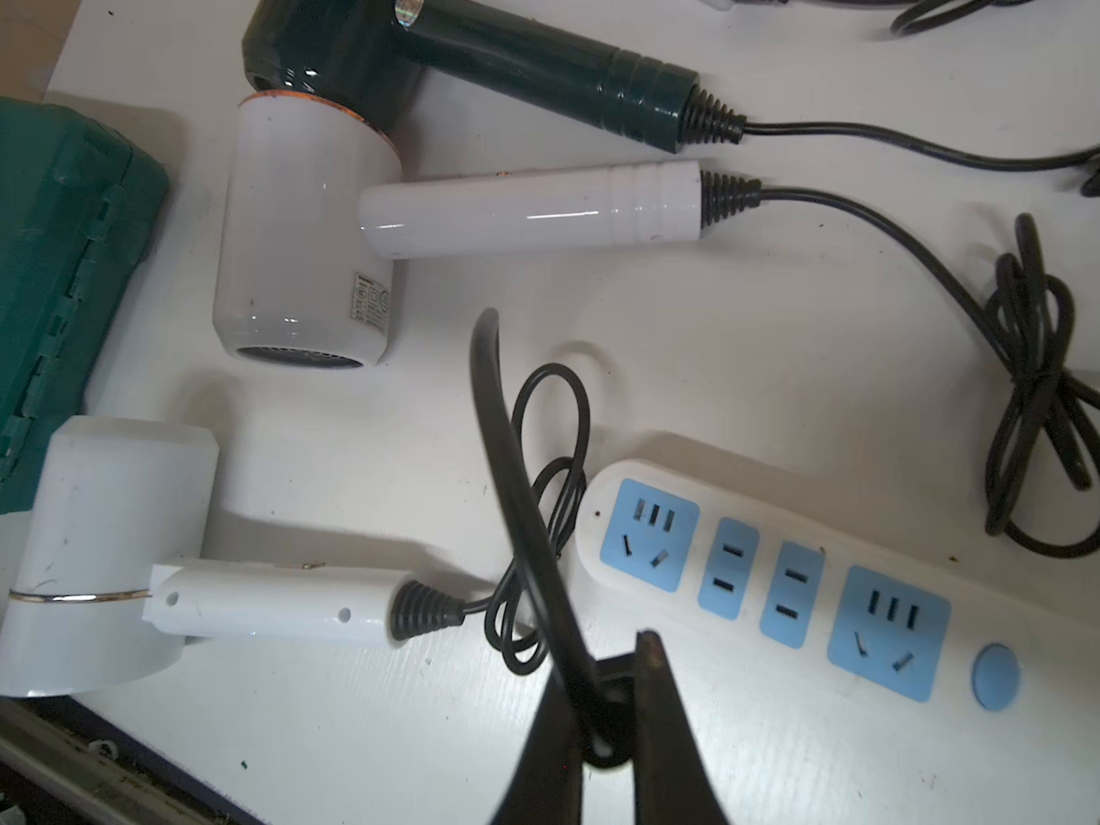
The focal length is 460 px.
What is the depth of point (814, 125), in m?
0.22
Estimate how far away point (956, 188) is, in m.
0.21
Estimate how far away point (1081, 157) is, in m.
0.19
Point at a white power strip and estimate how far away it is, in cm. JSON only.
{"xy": [1054, 683], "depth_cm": 15.1}
